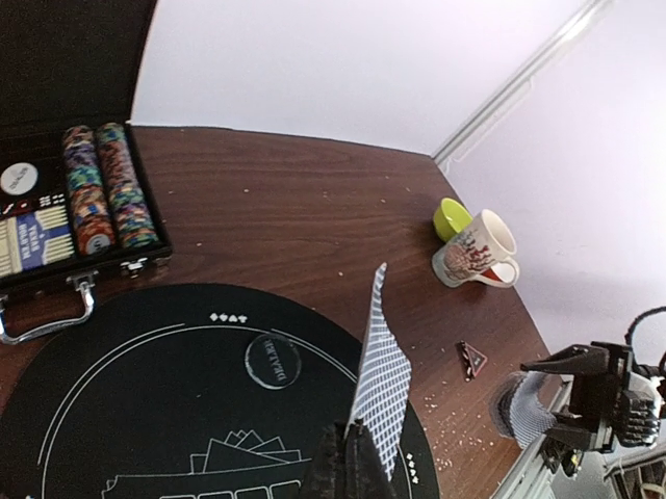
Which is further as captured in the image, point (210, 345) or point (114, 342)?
point (210, 345)

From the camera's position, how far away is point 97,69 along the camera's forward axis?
29.5 centimetres

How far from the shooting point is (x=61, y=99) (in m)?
0.29

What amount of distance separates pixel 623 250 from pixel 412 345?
0.58 meters

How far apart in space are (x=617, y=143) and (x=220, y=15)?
837 millimetres

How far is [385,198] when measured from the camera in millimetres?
669

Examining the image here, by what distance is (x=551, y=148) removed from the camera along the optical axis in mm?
743

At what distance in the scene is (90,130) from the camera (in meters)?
0.33

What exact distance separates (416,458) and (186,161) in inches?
19.71

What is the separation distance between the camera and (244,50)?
1.373 feet

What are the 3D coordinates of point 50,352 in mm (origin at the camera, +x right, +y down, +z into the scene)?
(-261, 83, 229)

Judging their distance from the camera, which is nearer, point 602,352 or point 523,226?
point 602,352

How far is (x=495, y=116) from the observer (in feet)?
2.75

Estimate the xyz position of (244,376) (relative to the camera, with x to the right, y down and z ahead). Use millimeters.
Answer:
(-101, 119, 334)

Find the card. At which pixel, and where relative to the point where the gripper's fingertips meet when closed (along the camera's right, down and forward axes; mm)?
[383,374], offset (14, -9, 33)

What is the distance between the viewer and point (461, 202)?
889 millimetres

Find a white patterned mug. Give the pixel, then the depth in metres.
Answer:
(474, 250), 0.557 metres

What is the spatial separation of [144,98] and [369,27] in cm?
36.2

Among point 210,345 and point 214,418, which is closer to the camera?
point 214,418
